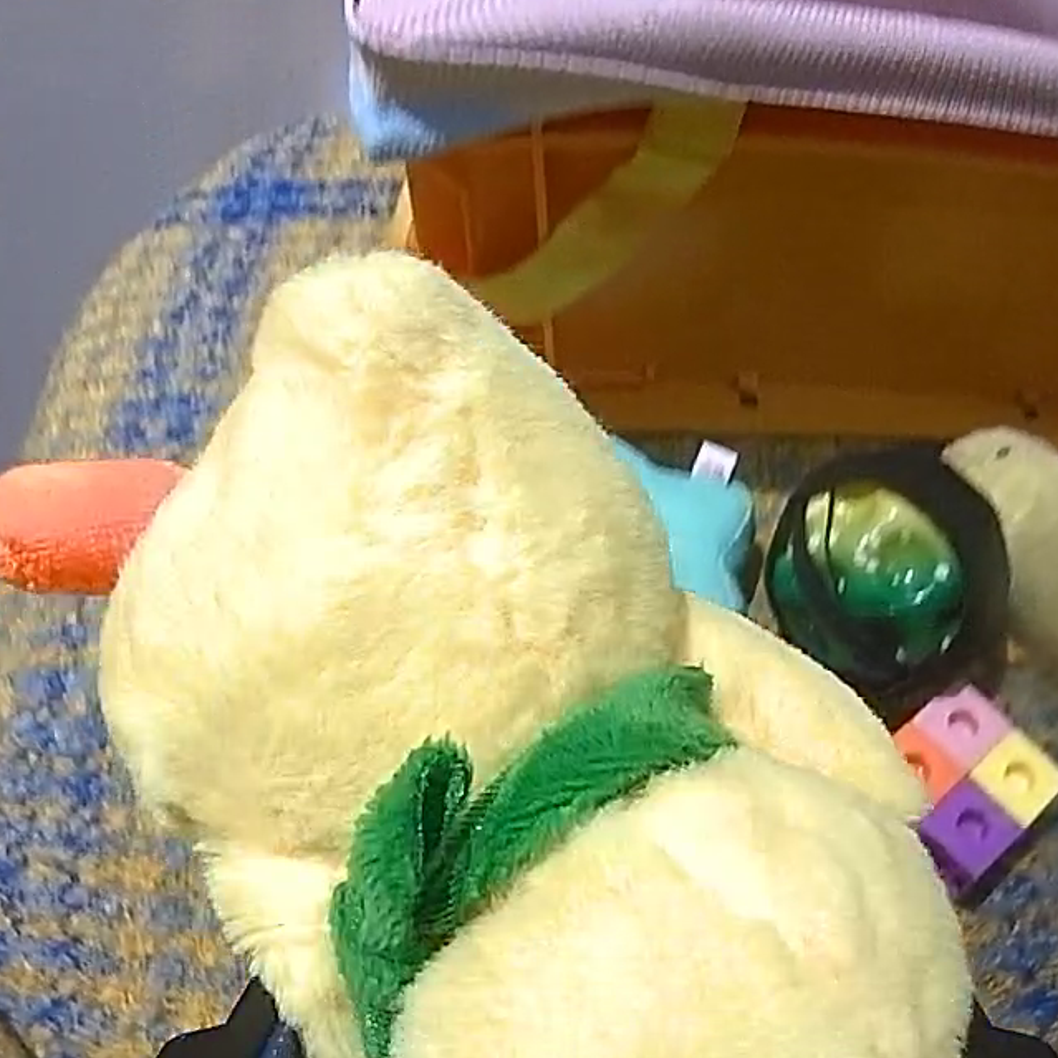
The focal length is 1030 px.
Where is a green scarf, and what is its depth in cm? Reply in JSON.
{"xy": [428, 855], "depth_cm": 8.4}
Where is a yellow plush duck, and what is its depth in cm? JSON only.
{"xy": [583, 891], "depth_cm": 8.2}
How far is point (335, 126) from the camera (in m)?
0.417
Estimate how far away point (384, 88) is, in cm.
19.9
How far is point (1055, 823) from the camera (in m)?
0.249
